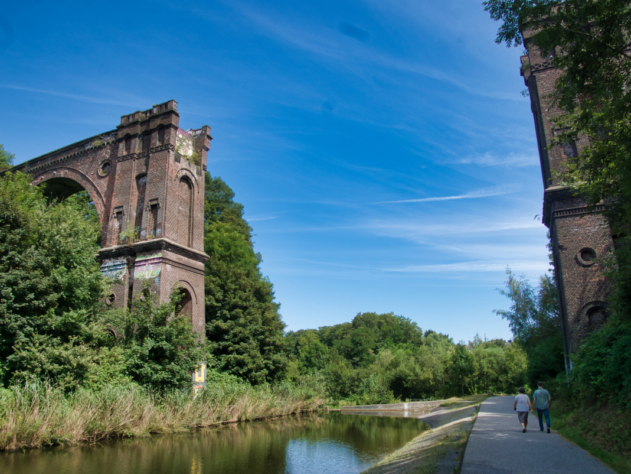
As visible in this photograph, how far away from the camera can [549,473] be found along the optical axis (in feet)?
20.1

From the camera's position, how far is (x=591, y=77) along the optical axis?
23.9 ft

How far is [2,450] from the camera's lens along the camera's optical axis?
10269 millimetres

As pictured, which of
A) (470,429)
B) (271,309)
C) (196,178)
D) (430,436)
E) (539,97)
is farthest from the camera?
(271,309)

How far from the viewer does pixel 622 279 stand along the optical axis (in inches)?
392

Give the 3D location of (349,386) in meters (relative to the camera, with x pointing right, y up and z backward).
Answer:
(3.08, -13.79, -39.08)

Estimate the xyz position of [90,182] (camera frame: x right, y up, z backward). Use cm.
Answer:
(-1261, 301, -2324)

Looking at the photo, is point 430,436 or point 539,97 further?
point 539,97

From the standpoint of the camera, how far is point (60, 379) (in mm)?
12822

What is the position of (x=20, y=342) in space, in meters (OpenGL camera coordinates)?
(-8.96, -3.20, -12.58)

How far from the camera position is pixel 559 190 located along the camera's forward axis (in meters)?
17.0

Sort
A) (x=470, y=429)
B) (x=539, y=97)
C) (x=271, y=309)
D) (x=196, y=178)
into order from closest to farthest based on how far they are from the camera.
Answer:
1. (x=470, y=429)
2. (x=539, y=97)
3. (x=196, y=178)
4. (x=271, y=309)

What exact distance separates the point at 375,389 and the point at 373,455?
26719 mm

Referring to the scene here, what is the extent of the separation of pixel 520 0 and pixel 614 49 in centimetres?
177

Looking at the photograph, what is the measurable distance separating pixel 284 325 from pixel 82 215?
1414cm

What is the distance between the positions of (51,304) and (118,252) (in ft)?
22.2

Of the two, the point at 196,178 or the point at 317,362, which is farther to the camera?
the point at 317,362

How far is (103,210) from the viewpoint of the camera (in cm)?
2228

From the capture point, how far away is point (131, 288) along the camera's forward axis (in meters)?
19.7

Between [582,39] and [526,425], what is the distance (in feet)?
28.8

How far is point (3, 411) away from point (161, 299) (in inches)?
321

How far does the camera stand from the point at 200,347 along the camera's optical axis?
18570 millimetres

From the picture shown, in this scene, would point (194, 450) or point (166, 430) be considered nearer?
point (194, 450)
